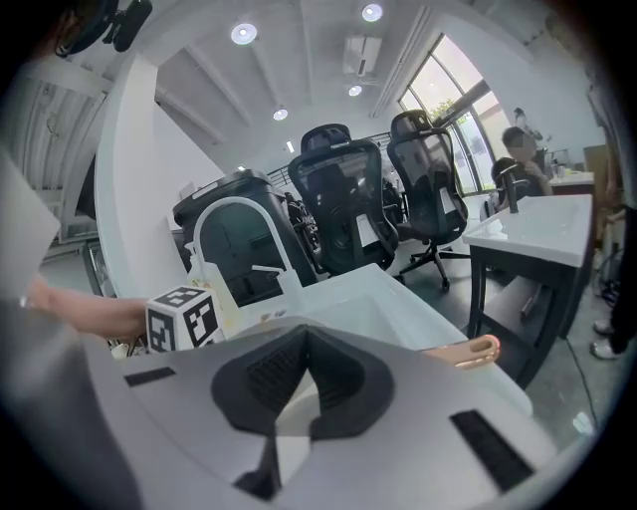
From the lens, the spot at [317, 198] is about 72 centimeters away.
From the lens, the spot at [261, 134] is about 431 centimeters away.
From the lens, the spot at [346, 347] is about 7 centimeters away.
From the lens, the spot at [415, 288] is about 100 centimeters away.
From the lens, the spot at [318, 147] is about 62 centimeters away.
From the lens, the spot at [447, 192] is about 72 centimeters away.
